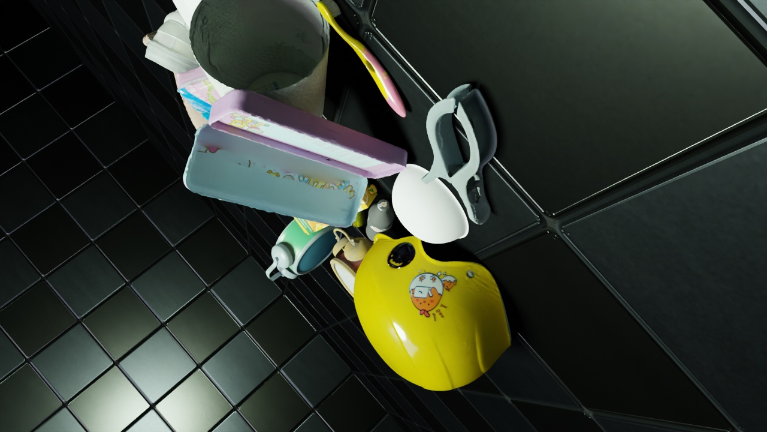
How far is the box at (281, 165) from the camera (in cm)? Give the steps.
Opposite edges: (210, 112), (402, 170)
Real span ~ 21.6 cm
Span in the image = sqrt((402 - 210)**2 + (170 - 112)**2) = 201 px
Focal length ~ 550 px
Depth = focal length * real span / span in the image = 550 * 21.6 / 201 = 59.1 cm
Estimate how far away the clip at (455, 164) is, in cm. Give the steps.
Opposite edges: (478, 89), (470, 219)
Real span ~ 12.1 cm
Span in the image = sqrt((478 - 470)**2 + (219 - 89)**2) = 130 px
Depth = focal length * real span / span in the image = 550 * 12.1 / 130 = 51.2 cm
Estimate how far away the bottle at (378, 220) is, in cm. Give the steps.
Opposite edges: (372, 204), (372, 240)
Real span ~ 5.1 cm
Span in the image = 240 - 204 = 36 px
Depth = focal length * real span / span in the image = 550 * 5.1 / 36 = 77.9 cm
